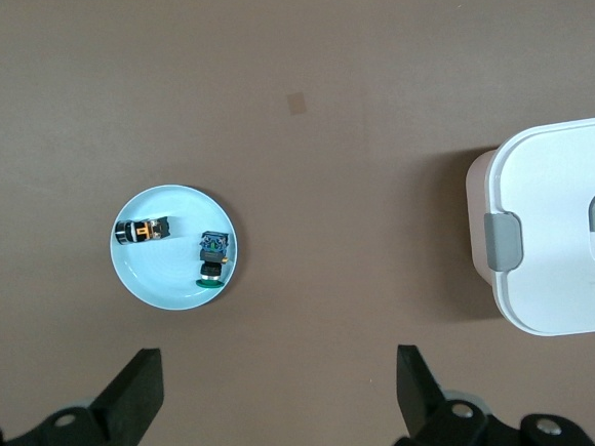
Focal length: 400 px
<question>Should the gripper head left in the camera's view if it wants to get sideways closer to the orange switch at (142,229)?</question>
<answer>yes</answer>
<question>Is the gripper's right side, from the camera's view, the side facing the orange switch at (142,229)?</question>
<answer>no</answer>
